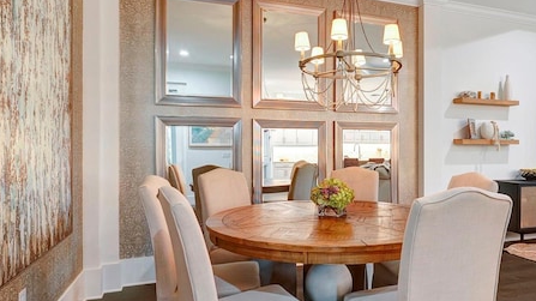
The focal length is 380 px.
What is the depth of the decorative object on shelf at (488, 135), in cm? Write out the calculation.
Edge pixels: (489, 120), (490, 145)
Physical span ≈ 30.8 cm
Apparent span = √((490 − 489)² + (145 − 120)²) = 25 px
Depth = focal length × physical span / apparent span = 380 × 30.8 / 25 = 468.2 cm
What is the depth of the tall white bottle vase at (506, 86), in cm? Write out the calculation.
Edge pixels: (505, 74), (508, 100)
Physical span ≈ 33.8 cm
Apparent span = √((508 − 505)² + (100 − 74)²) = 26 px
Depth = focal length × physical span / apparent span = 380 × 33.8 / 26 = 494.0 cm
